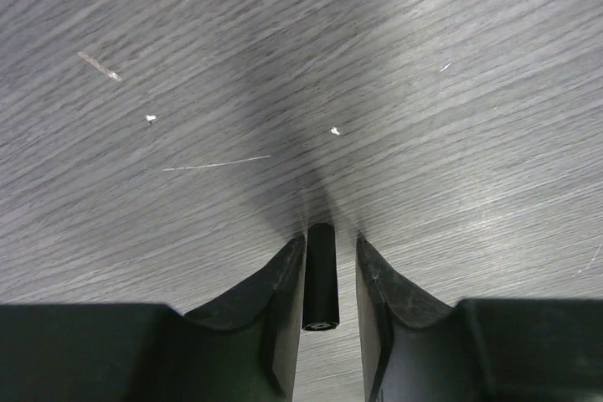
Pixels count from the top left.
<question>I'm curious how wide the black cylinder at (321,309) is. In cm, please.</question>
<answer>1.1 centimeters</answer>
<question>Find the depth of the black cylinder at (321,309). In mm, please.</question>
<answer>120 millimeters</answer>
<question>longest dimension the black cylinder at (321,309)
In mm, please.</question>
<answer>39 millimeters</answer>
